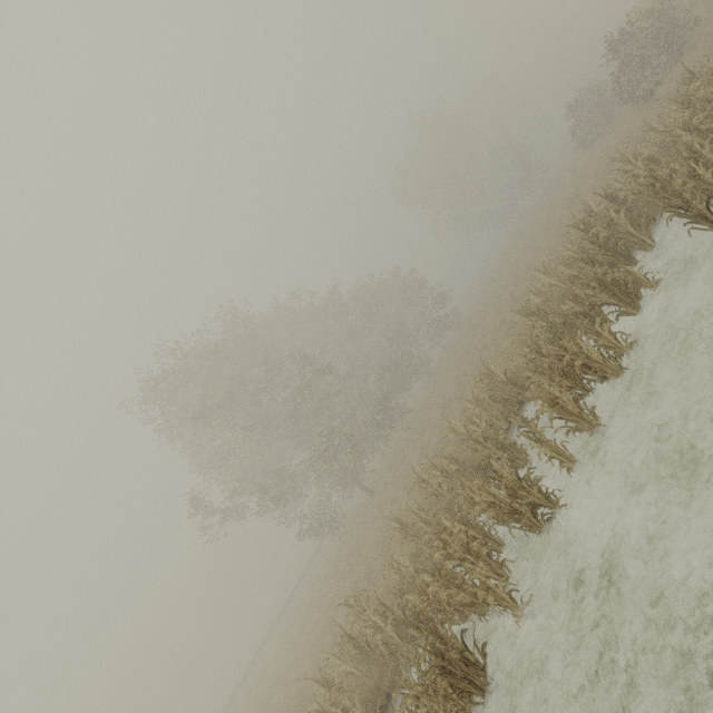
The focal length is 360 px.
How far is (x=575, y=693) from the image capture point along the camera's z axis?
513cm

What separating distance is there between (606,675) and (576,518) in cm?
255

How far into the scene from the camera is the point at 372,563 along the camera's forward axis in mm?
15117

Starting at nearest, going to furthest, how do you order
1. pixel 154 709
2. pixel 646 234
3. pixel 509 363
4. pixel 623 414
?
1. pixel 623 414
2. pixel 646 234
3. pixel 509 363
4. pixel 154 709

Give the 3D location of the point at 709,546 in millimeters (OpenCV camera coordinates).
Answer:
(4621, 2489, 4672)

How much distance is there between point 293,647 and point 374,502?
8.43 metres

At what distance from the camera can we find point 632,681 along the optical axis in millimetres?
4574

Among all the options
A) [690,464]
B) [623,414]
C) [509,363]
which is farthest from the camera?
[509,363]

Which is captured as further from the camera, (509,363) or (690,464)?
(509,363)

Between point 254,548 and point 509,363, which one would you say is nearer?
point 509,363

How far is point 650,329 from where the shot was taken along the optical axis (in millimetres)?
8164

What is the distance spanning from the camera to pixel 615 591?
5480 mm

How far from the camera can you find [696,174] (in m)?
7.66

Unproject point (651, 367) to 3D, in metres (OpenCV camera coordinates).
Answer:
(6.18, 0.22, 7.48)

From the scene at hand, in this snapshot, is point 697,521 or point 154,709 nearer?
point 697,521

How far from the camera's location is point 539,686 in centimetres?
566
